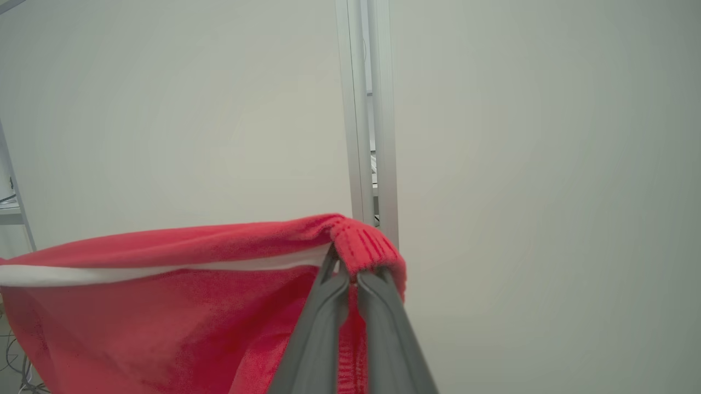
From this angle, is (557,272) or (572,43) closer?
(572,43)

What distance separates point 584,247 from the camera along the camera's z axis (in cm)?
35.2

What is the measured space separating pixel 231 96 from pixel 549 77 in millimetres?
437

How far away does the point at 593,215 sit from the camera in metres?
0.340

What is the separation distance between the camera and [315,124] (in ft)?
1.314

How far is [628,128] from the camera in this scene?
305 millimetres

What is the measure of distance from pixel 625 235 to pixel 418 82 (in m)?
0.335

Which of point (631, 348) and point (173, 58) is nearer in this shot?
point (631, 348)

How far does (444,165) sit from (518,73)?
0.143 metres

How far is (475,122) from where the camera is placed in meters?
0.366

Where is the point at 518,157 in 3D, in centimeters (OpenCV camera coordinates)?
(22.6, -8.3, 35.8)

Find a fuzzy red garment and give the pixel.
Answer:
[164,306]

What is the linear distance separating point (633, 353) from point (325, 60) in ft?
1.947

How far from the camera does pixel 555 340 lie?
387 mm

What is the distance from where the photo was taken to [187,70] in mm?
415

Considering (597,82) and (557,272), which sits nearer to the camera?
(597,82)

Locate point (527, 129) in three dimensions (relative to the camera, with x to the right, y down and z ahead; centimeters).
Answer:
(22.9, -11.7, 34.5)

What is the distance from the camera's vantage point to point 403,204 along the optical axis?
1.386ft
